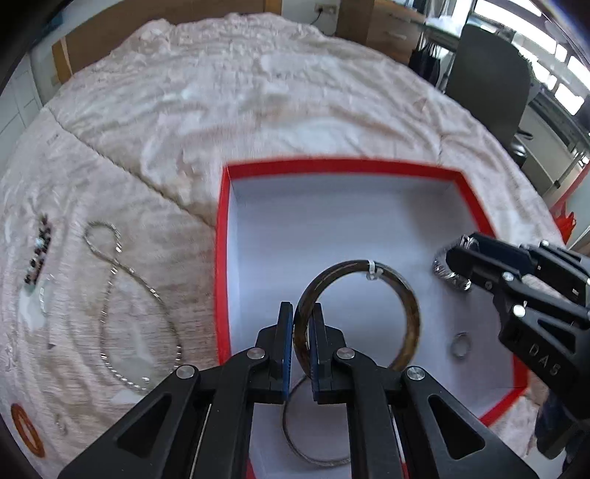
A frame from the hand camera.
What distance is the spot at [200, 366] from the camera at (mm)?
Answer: 112 millimeters
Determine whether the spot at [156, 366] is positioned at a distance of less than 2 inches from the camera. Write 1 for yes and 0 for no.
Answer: 0
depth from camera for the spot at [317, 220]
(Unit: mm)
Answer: 167 millimeters
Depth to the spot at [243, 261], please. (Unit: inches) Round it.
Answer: 6 inches
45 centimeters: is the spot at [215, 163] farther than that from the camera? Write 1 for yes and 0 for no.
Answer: 0
